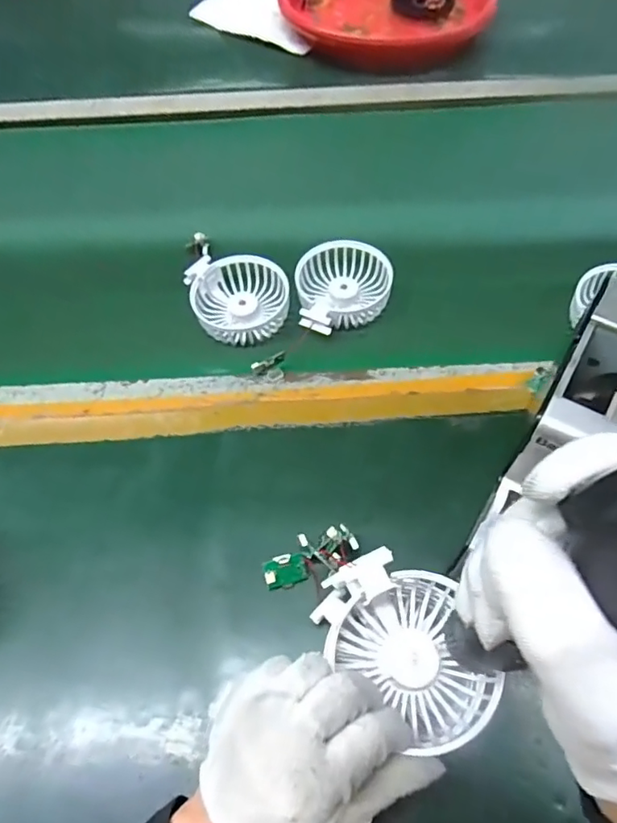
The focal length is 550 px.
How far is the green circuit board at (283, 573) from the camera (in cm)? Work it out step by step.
Endpoints: (263, 577), (308, 566)
Actual size ≈ 3.3 cm
Size in the image = √((308 - 263)² + (577 - 566)²) = 46 px
Distance = focal length · actual size / size in the image = 550 · 3.3 / 46 = 39.5 cm
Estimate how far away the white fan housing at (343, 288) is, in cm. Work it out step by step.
Endpoints: (294, 285), (392, 285)
Actual size ≈ 9.2 cm
Size in the image = 392 - 294 = 98 px
Distance = focal length · actual size / size in the image = 550 · 9.2 / 98 = 51.6 cm
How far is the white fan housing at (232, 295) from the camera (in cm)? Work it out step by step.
Endpoints: (188, 301), (290, 301)
Actual size ≈ 9.6 cm
Size in the image = 290 - 188 = 102 px
Distance = focal length · actual size / size in the image = 550 · 9.6 / 102 = 51.8 cm
